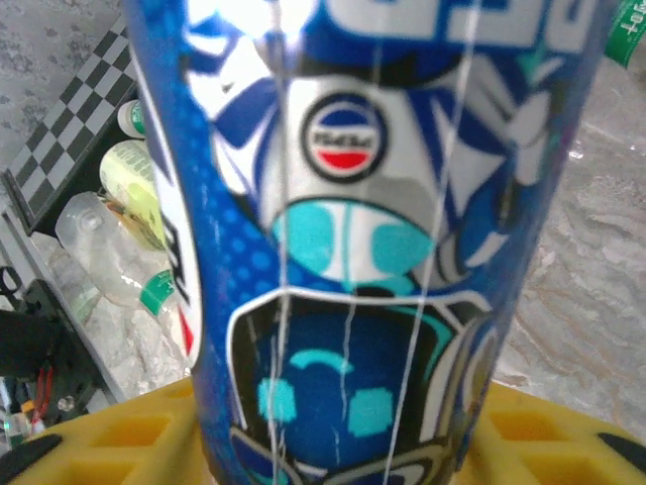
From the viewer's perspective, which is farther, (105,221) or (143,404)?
(105,221)

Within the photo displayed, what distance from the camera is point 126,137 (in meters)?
0.46

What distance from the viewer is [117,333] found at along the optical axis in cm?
37.8

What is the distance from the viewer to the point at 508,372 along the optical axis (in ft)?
0.70

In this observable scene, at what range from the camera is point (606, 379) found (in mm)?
192

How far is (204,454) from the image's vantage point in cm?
7.1

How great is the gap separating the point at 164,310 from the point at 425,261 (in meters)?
0.28

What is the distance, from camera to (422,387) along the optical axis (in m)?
0.05

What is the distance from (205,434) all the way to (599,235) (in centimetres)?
23.0

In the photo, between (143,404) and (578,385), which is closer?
(143,404)

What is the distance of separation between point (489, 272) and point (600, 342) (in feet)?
0.63

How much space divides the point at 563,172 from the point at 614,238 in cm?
4.9

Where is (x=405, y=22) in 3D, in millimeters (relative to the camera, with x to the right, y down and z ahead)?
(8, -22, 39)

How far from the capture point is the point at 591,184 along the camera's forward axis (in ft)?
0.74

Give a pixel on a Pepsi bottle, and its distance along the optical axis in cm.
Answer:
[353, 202], 4.5 cm

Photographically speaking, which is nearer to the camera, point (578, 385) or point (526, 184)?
point (526, 184)

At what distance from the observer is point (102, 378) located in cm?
36.8

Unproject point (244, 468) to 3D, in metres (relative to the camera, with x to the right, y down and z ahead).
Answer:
(-0.012, 0.035, 0.061)
